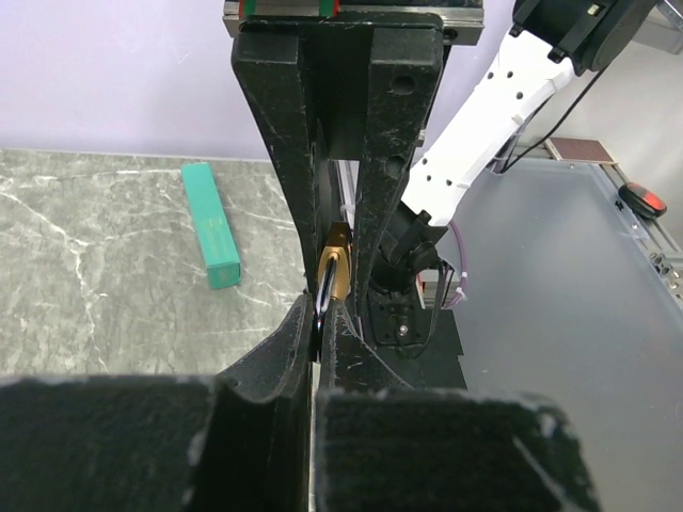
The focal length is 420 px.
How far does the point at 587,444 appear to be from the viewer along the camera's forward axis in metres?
0.477

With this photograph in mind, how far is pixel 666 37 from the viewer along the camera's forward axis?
53.1 cm

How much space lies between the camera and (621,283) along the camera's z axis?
642 mm

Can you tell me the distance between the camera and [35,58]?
1.867ft

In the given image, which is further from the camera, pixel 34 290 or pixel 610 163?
pixel 610 163

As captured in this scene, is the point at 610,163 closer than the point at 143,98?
No

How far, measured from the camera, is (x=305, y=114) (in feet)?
0.448

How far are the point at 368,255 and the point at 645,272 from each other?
2.255 ft

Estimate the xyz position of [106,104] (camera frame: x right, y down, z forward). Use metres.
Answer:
(-0.357, -0.236, 0.631)

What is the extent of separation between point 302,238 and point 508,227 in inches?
23.08

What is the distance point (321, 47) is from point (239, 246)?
0.472 metres

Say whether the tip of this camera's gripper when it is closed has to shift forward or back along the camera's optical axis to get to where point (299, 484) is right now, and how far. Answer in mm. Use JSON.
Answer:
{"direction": "back", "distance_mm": 71}

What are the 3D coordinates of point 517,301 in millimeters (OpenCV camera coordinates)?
(250, 60, 588)

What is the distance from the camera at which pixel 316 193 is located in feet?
0.529

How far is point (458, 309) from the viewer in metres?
0.563

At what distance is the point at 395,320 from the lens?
529 mm

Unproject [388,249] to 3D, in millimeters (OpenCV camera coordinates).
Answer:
(55, -11, 474)

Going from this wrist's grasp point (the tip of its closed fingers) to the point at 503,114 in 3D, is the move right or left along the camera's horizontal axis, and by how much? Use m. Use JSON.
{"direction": "right", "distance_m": 0.161}

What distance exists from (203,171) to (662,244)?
30.26 inches

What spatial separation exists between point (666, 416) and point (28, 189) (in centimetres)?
89.9

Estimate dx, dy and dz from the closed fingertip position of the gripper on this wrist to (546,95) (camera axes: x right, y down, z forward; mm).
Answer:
(197, -168, 233)

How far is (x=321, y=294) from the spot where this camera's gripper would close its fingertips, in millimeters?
5

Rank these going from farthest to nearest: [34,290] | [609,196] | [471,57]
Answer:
[609,196]
[471,57]
[34,290]

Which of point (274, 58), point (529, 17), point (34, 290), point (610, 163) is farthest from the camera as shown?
point (610, 163)

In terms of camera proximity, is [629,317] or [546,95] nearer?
[546,95]

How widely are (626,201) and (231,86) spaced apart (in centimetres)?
72.3

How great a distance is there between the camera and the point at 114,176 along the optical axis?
622 mm
